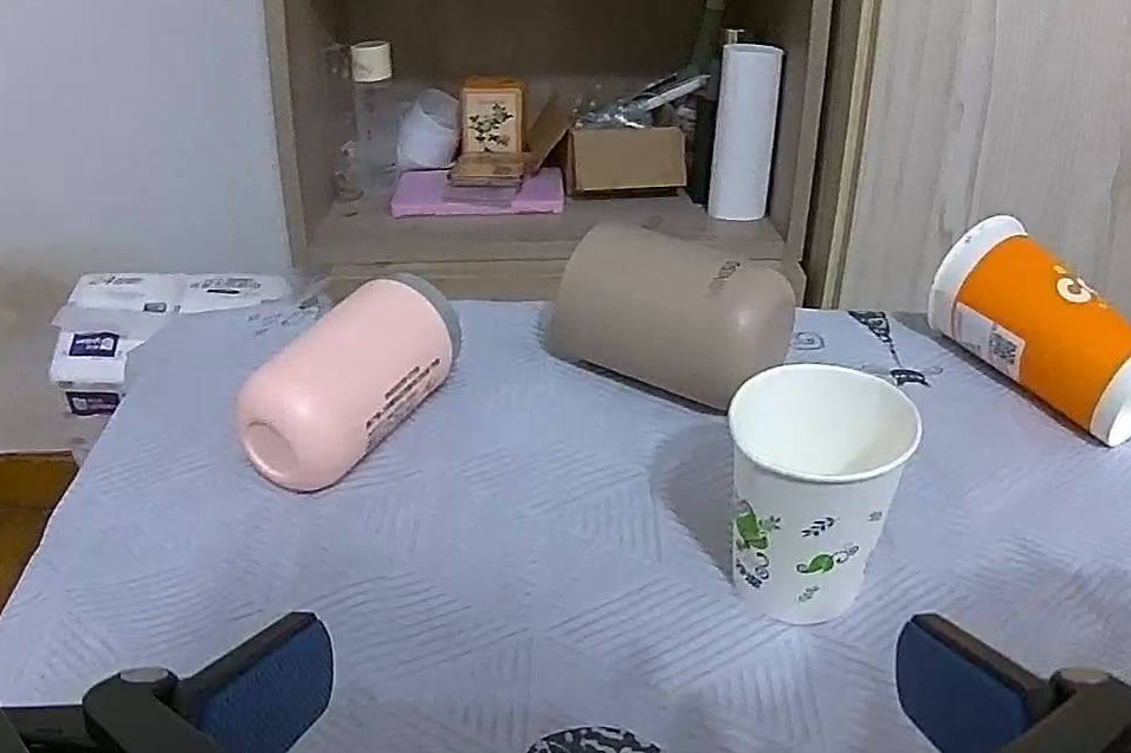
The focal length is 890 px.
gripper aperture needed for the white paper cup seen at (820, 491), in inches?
2.2 inches.

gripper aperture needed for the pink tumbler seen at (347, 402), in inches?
2.4 inches.

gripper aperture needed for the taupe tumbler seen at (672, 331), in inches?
2.9 inches.

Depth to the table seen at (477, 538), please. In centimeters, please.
36.0 centimeters.

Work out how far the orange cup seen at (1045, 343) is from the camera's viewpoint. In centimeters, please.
43.5 centimeters.

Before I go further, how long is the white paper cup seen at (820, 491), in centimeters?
9.8 centimeters.

